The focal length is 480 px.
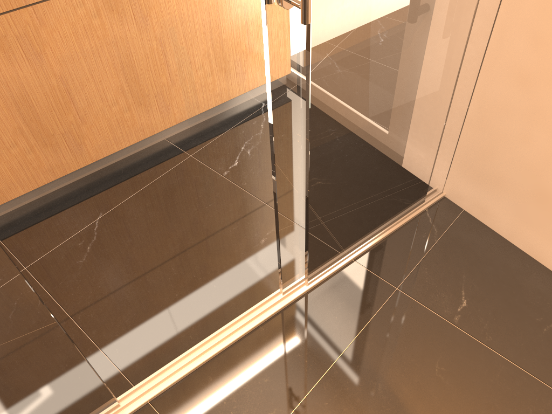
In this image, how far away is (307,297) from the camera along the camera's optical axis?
2.02 metres

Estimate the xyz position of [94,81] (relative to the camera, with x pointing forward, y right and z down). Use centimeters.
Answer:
(224, -85, -59)

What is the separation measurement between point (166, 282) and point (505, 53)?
1632 mm

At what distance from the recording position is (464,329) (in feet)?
6.20

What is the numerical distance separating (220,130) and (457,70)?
1.45 metres

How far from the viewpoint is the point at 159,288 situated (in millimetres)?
2078

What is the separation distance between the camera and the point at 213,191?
247 centimetres

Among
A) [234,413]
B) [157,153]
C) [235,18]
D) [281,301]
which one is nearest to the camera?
[234,413]

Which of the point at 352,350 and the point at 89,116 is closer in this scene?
the point at 352,350

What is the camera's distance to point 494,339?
1.86 meters

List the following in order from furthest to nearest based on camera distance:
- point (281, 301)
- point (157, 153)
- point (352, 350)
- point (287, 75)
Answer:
1. point (157, 153)
2. point (281, 301)
3. point (352, 350)
4. point (287, 75)

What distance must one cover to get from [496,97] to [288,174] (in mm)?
945

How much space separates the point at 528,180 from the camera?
6.34 ft

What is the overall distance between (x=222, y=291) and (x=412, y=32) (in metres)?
1.26

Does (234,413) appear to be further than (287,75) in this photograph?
Yes

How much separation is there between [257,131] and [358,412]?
1645 mm

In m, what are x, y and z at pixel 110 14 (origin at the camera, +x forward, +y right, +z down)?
(2.11, -0.73, -0.85)

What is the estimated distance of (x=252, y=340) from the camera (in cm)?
189

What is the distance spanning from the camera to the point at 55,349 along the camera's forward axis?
1.34m

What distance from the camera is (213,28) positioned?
248 centimetres

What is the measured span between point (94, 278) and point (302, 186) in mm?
1102

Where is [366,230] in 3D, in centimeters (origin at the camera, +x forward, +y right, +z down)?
(207, 39, 10)

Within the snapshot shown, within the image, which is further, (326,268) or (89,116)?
(89,116)
